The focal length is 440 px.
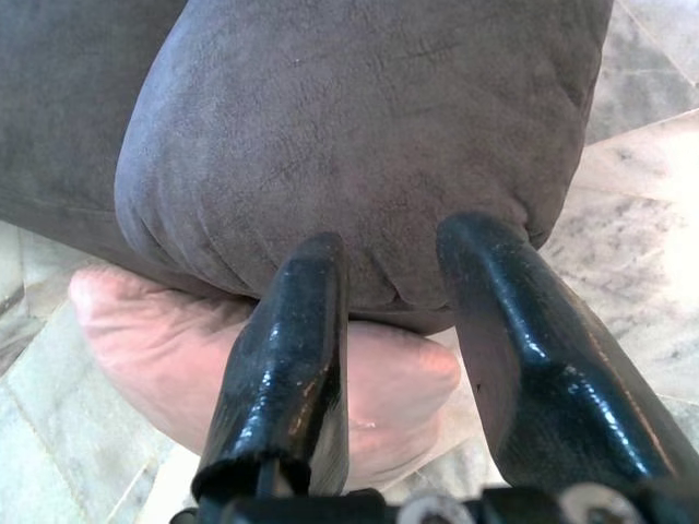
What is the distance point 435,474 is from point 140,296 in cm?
46.3

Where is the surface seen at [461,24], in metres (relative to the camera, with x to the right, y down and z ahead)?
(0.052, -0.105, 0.199)

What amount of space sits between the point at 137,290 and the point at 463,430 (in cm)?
44.8

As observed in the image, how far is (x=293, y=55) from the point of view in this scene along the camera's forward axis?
207 millimetres

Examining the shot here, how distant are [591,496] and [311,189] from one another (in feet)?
0.48

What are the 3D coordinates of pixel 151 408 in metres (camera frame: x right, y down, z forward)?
(-0.209, 0.163, 0.469)

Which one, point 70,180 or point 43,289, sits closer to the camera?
point 70,180

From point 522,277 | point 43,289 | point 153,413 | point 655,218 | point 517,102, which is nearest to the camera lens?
point 522,277

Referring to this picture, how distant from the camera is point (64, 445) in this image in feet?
2.54

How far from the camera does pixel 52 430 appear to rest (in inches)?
30.97

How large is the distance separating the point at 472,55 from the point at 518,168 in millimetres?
55

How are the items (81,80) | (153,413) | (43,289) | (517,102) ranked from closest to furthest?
(517,102) → (81,80) → (153,413) → (43,289)

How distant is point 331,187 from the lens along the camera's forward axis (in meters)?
0.18

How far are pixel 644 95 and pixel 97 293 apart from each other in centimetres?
80.6

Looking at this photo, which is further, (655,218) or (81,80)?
(655,218)

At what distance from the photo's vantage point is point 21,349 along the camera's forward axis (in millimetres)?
844

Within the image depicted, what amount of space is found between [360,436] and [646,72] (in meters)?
0.70

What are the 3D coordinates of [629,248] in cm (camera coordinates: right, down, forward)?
(42.3, -1.1, 65.7)

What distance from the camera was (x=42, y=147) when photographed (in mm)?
383

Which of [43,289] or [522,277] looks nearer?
[522,277]

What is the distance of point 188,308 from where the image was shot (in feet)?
1.55

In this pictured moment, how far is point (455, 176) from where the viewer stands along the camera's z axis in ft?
0.60

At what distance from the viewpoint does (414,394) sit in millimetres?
411
